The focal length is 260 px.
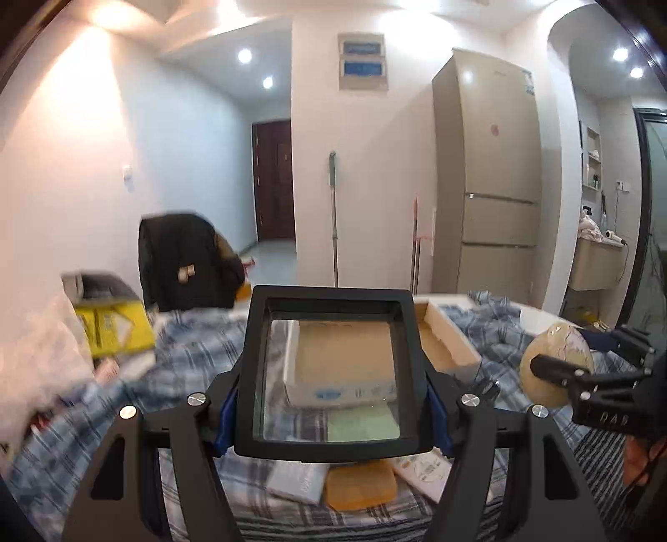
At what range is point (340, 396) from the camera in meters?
0.087

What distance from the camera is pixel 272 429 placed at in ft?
0.248

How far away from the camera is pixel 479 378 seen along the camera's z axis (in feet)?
0.986

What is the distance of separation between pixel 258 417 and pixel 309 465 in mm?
163

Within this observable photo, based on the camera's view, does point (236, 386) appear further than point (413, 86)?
No

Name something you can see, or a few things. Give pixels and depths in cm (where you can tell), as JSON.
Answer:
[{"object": "black-framed rectangular glass panel", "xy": [250, 333]}, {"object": "dark jacket", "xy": [184, 258], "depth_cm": 126.3}, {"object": "yellow box", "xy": [117, 329], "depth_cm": 36.8}]

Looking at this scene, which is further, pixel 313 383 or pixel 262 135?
pixel 262 135

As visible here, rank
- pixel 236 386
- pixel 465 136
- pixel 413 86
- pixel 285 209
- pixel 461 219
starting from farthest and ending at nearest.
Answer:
1. pixel 285 209
2. pixel 413 86
3. pixel 461 219
4. pixel 465 136
5. pixel 236 386

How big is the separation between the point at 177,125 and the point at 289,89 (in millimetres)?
1859

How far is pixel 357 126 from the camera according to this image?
1.432 meters

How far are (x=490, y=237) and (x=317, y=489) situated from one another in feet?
4.427

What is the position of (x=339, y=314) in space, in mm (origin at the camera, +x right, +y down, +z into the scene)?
(3, 14, 109)

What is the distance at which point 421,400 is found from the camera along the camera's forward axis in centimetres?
8.1

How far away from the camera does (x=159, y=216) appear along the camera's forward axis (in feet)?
3.844

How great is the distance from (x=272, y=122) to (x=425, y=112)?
3.281m

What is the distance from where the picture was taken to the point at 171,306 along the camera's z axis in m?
1.303

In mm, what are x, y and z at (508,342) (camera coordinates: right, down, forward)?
(287, 100, 341)

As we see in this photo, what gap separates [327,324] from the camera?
106mm
